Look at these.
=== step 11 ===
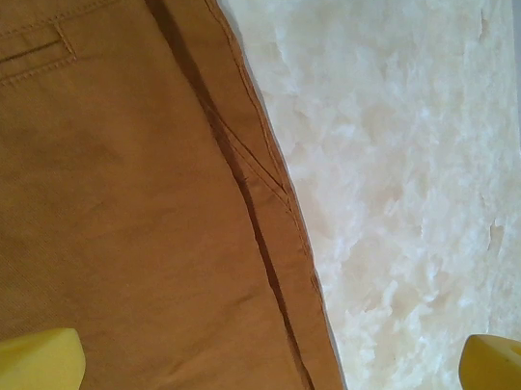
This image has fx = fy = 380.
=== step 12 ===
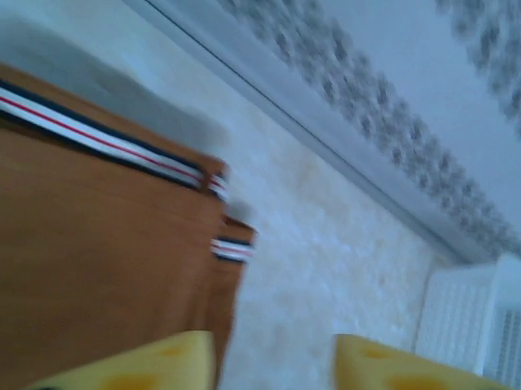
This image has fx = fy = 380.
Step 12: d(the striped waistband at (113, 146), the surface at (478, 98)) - 262 mm
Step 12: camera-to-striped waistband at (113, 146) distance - 233 mm
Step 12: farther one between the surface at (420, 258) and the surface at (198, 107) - The surface at (420, 258)
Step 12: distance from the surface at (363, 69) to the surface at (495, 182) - 200 mm
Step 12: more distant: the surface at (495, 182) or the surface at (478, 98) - The surface at (495, 182)
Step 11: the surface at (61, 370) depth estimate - 86 mm
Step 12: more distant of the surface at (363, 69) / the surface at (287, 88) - The surface at (287, 88)
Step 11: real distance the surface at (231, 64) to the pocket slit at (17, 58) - 107 mm
